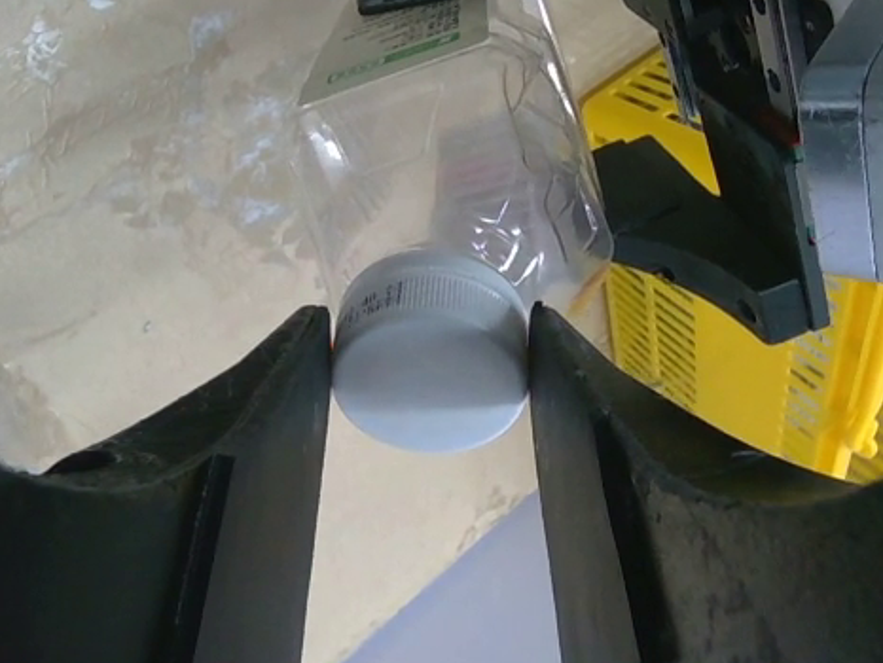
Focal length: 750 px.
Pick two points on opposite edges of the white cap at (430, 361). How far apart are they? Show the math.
Physical size ≈ 4.1 cm
Edges: (430, 249), (430, 451)
Size in the image = 451 - 249 = 202 px
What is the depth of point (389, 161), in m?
0.184
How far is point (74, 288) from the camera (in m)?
0.358
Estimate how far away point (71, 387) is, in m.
0.381
